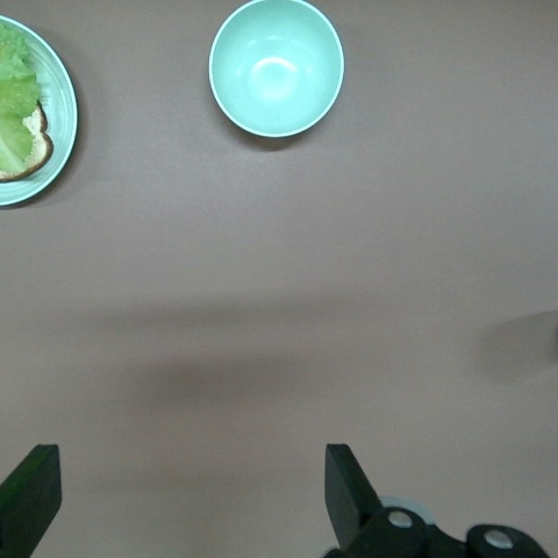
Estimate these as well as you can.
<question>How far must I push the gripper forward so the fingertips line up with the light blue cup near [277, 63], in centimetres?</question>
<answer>34.9</answer>
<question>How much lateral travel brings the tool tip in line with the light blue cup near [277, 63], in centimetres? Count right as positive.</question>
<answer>7.0</answer>
